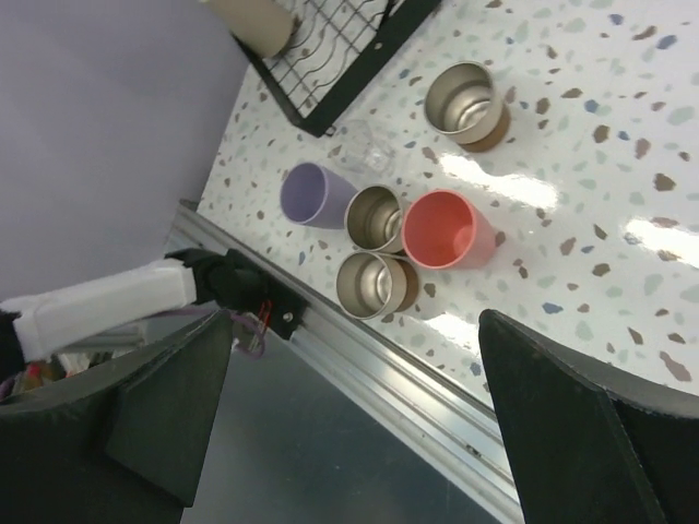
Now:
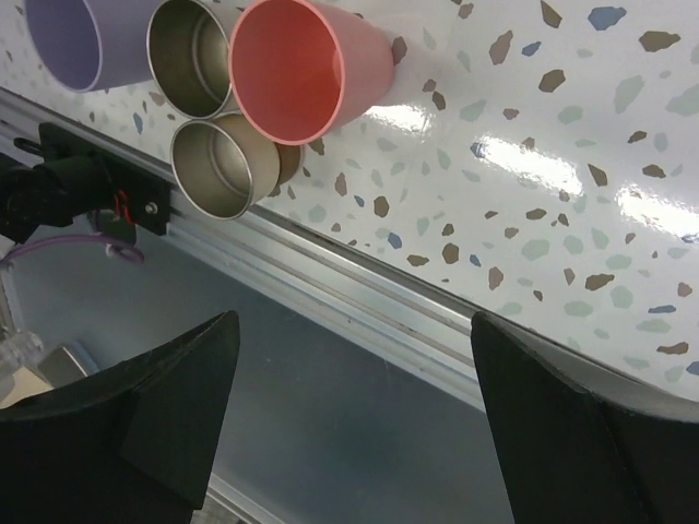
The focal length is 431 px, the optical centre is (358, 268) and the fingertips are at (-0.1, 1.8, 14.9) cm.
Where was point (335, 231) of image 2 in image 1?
[429, 356]
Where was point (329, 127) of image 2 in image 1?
[455, 263]
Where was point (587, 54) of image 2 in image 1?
[624, 257]
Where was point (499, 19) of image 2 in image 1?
[567, 230]
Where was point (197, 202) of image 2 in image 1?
[342, 304]
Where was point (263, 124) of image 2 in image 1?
[414, 255]
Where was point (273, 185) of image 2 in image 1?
[396, 307]
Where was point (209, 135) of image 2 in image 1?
[361, 266]
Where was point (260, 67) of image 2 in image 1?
[419, 225]
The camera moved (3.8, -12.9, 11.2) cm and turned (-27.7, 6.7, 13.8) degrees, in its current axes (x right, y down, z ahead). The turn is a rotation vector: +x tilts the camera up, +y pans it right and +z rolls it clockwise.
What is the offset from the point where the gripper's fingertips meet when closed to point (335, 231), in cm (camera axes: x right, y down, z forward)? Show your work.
Match in image 1: (429, 356)
Lens distortion: small
Corrected for the turn = (429, 356) rotated by (27.7, -6.7, -13.8) degrees = (372, 131)
Parallax in y = 131 - 231 = -100 px
Pixels from centre = 131 - 268 = -137 px
Depth = (focal length * move down - pixels from centre * move ahead) / parallax = (431 * (-12.9) - (-137) * 11.2) / (-100) = (-5559.9 - (-1534.4)) / (-100) = -4025.5 / (-100) = 40.3 cm
Right of the camera = (x - centre x) * depth / focal length = (335 - 358) * 40.3 / 431 = -2.2 cm
Down from the camera = (y - centre y) * depth / focal length = (231 - 268) * 40.3 / 431 = -3.5 cm
Offset = (right, down, depth) - fingertips = (-2.2, -3.5, 40.3) - (-0.1, 1.8, 14.9) = (-2.1, -5.3, 25.4) cm
If I closed now, would that point be between the fingertips? no
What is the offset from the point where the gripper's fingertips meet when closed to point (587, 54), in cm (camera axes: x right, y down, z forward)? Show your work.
Match in image 1: (624, 257)
Lens distortion: small
Corrected for the turn = (624, 257) rotated by (27.7, -6.7, -13.8) degrees = (560, -31)
Parallax in y = -31 - 54 = -85 px
Pixels from centre = -31 - 268 = -299 px
Depth = (focal length * move down - pixels from centre * move ahead) / parallax = (431 * (-12.9) - (-299) * 11.2) / (-85) = (-5559.9 - (-3348.8)) / (-85) = -2211.1 / (-85) = 26.0 cm
Right of the camera ≈ 14.0 cm
Down from the camera ≈ -13.1 cm
Offset = (right, down, depth) - fingertips = (14.0, -13.1, 26.0) - (-0.1, 1.8, 14.9) = (14.1, -14.9, 11.1) cm
If I closed now, would that point be between the fingertips? no
